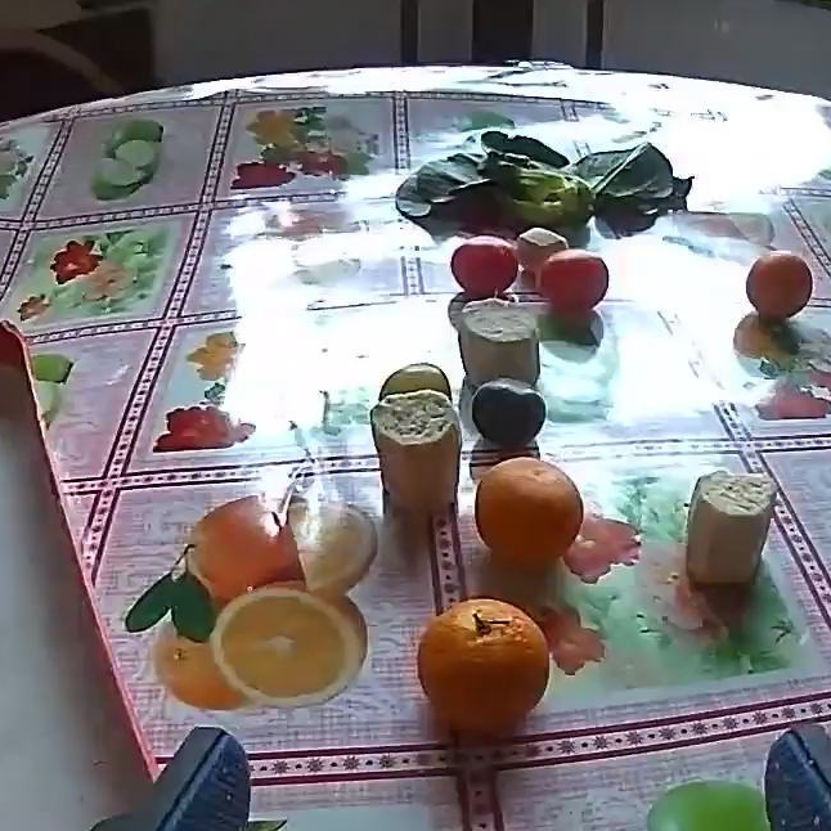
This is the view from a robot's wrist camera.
More than 4.9 cm wide: is that true of the small beige chunk at pixel [733, 507]?
Answer:
no
How wide must the gripper open to fit around the orange at pixel [483, 657]?
Answer:
3.1 cm
If you measured the small beige chunk at pixel [733, 507] with a tape, what would you get along its longest side?
Answer:
3.2 cm
